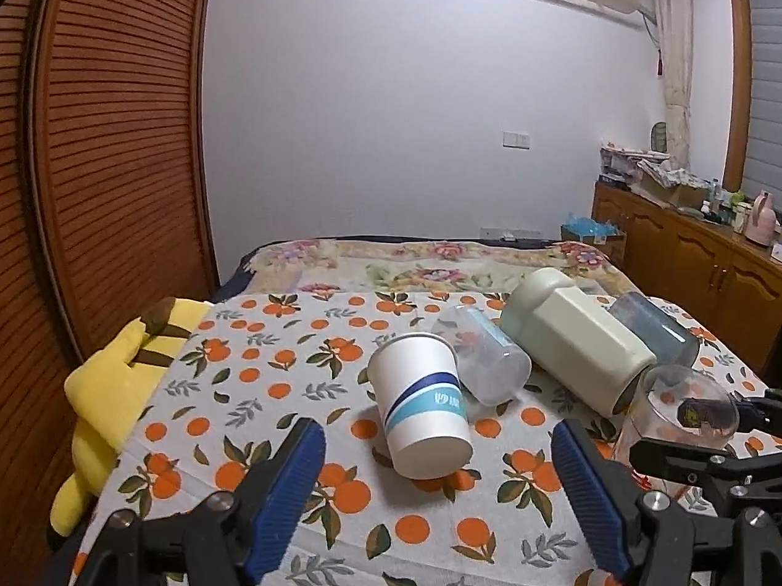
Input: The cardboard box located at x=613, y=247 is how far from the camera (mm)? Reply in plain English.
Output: About 1939 millimeters.
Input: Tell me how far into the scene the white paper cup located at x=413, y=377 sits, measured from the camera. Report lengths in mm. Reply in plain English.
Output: Around 245 millimeters.
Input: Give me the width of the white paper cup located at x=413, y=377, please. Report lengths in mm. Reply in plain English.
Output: 56 millimeters
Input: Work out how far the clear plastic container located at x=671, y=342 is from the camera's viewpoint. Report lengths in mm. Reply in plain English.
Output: Its depth is about 323 millimeters.
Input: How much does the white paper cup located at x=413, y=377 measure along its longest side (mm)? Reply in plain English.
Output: That's around 102 millimeters.
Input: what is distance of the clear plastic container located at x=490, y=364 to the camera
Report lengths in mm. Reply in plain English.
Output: It's 290 millimeters away.
